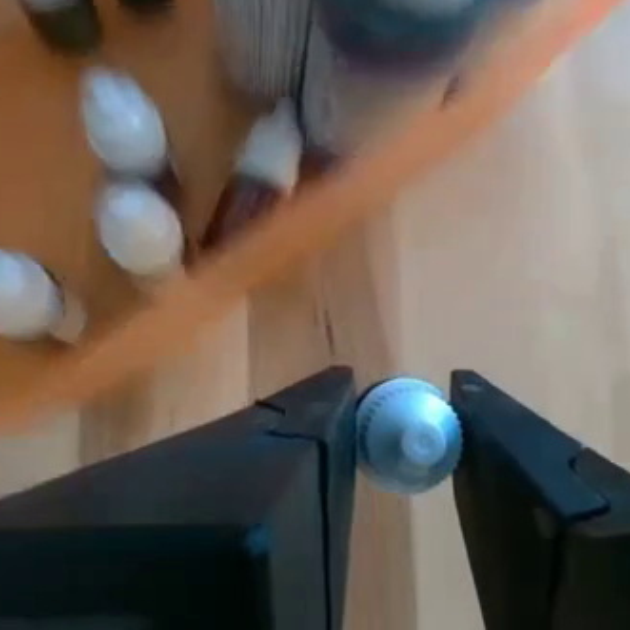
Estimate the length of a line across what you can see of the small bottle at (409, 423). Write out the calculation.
Actual size: about 1.7 cm
Edge pixels: (409, 377), (409, 493)
Apparent size = 493 - 377 = 116 px
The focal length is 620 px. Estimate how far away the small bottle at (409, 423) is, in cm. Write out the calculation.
Distance = focal length * actual size / apparent size = 620 * 1.7 / 116 = 9.1 cm
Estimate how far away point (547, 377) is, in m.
0.170
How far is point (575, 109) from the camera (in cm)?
19.0
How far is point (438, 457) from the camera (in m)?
0.089
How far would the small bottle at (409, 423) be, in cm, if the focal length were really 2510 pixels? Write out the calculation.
Distance = focal length * actual size / apparent size = 2510 * 1.7 / 116 = 36.8 cm
